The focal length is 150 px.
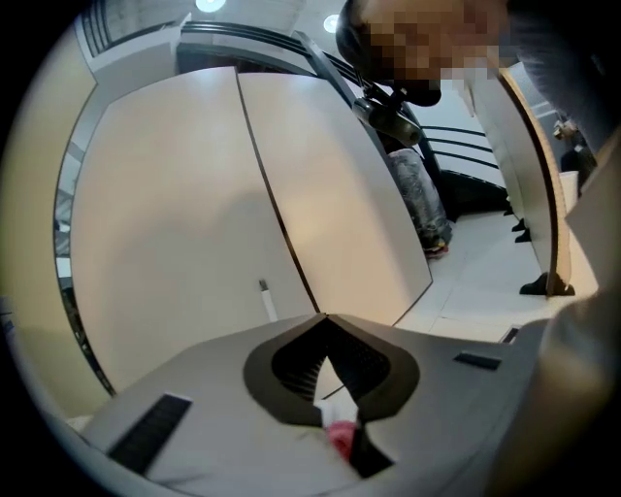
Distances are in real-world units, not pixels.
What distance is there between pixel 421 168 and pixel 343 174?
110.8cm

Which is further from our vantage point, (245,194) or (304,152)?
(304,152)

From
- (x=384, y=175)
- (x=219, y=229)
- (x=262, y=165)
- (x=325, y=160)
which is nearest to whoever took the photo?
(x=219, y=229)

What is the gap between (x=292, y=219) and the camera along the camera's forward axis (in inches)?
17.61

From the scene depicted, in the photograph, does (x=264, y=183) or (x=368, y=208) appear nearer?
(x=264, y=183)

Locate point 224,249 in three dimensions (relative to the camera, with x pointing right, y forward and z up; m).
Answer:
(-0.237, 0.357, -0.006)

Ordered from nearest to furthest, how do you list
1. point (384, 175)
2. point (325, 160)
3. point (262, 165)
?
point (262, 165) → point (325, 160) → point (384, 175)

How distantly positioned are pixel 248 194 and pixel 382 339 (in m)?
0.46

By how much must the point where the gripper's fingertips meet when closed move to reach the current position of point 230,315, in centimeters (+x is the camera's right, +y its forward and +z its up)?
(-22.5, 22.4, -12.6)

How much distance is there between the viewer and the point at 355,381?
71mm

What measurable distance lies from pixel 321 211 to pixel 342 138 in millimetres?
433

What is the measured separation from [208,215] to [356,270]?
0.51m

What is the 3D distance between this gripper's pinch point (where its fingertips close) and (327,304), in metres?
0.37

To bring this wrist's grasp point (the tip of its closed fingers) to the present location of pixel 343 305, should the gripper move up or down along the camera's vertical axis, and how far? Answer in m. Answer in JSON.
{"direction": "down", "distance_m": 0.146}

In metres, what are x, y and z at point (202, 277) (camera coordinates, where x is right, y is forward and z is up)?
(-0.291, 0.326, -0.077)

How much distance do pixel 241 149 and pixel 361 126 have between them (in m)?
0.71

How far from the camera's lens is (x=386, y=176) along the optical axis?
0.70 meters

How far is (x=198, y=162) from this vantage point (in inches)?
14.13

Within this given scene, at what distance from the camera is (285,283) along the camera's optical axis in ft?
1.31

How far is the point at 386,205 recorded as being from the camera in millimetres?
652

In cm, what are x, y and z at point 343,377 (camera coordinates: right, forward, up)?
(2.1, 8.3, -9.2)

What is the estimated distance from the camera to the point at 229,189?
383mm

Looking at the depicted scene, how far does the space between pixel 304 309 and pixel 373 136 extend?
117.1 cm

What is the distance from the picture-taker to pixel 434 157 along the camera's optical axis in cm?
160.0

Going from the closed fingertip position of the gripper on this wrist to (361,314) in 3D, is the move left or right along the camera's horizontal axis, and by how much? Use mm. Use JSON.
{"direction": "right", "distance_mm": 173}

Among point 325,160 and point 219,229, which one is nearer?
point 219,229

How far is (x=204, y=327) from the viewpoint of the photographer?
0.999 ft
